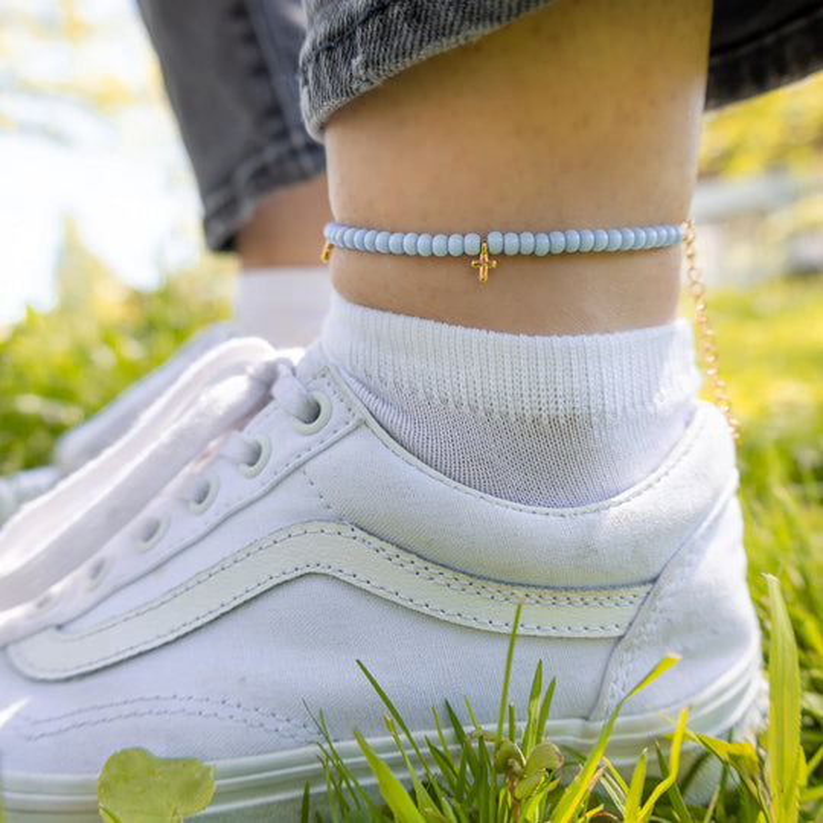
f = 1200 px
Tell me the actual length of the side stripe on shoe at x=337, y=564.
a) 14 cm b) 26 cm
a
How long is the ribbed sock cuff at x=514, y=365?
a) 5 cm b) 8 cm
b
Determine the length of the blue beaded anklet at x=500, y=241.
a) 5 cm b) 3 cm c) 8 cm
c
